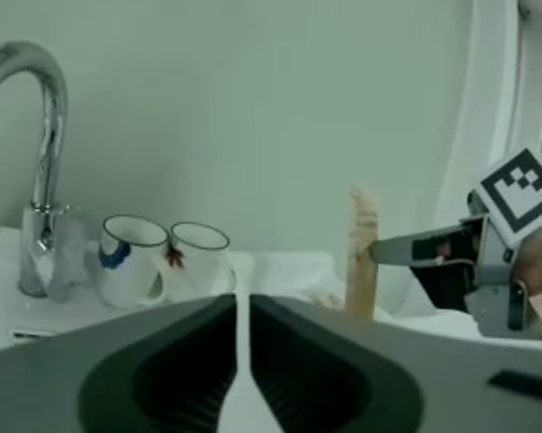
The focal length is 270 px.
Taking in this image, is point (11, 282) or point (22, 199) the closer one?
point (11, 282)

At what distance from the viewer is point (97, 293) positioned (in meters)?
0.30

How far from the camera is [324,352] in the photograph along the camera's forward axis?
0.07 metres

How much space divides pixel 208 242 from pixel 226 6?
445 millimetres

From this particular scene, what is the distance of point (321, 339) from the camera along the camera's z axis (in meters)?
0.08

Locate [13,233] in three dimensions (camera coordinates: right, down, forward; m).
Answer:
(-0.326, 0.038, 0.272)

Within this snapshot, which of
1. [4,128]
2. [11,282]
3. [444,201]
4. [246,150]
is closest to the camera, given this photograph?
[11,282]

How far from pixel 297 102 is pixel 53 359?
619 mm

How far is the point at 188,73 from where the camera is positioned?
0.44 metres

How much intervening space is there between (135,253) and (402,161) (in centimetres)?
87.3

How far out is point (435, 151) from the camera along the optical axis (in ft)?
3.25

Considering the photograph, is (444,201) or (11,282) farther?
(444,201)

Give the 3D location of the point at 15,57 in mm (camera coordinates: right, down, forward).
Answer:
(-167, -97, 115)

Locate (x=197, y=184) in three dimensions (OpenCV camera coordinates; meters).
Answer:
(-0.146, -0.061, 0.531)

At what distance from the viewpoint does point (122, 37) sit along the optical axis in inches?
14.24

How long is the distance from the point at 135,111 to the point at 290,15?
395 millimetres

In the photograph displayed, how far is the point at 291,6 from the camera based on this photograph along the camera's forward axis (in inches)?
19.49

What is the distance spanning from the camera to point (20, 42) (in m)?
0.12

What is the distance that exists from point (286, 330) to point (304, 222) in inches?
24.99

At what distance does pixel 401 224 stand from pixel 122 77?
989mm

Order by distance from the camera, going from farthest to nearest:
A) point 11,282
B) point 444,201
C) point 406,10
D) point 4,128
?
point 444,201
point 406,10
point 4,128
point 11,282

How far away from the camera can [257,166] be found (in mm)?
589

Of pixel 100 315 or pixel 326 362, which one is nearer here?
pixel 326 362
